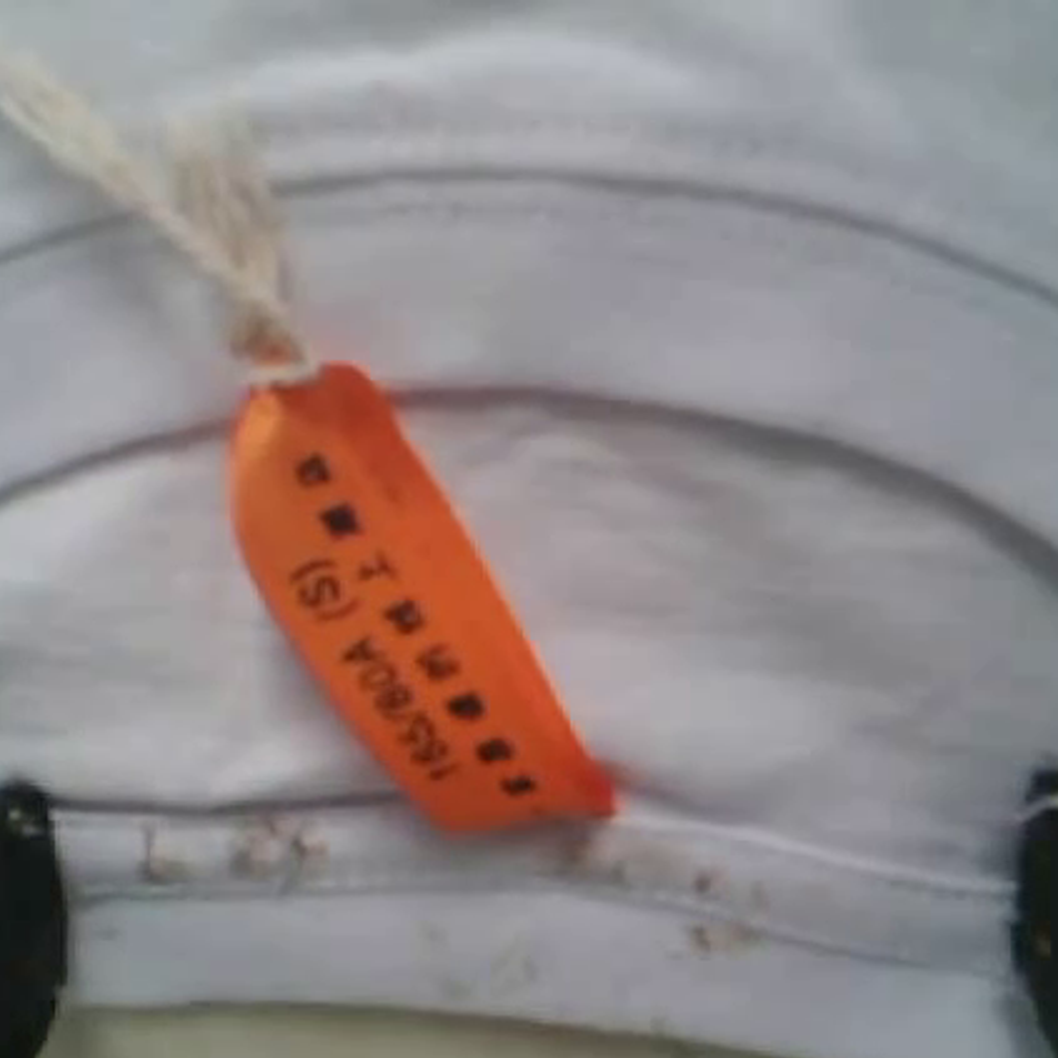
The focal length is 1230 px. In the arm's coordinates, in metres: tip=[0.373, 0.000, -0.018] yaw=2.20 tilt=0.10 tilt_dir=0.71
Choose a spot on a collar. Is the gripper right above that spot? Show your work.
Collar: pixel (731, 941)
Going straight down, the gripper lands at: (541, 865)
Gap right in the image ~ 0.019 m
Gap up in the image ~ -0.009 m
Image right, in the arm's axes = (cos(yaw), sin(yaw)) = (cos(2.20), sin(2.20)) = (-0.589, 0.808)
Image up, in the arm's axes = (-sin(yaw), cos(yaw)) = (-0.808, -0.589)
Move = gap right * image right + gap up * image up = 0.019 * (-0.589, 0.808) + (-0.009) * (-0.808, -0.589) = (-0.004, 0.021) m
New position = tip + move = (0.373, 0.000) + (-0.004, 0.021) = (0.369, 0.021) m
Length of the move = sqrt((-0.004)**2 + 0.021**2) = 0.021 m
Lined up (within 0.02 m)? 0.021 >= 0.02, so no
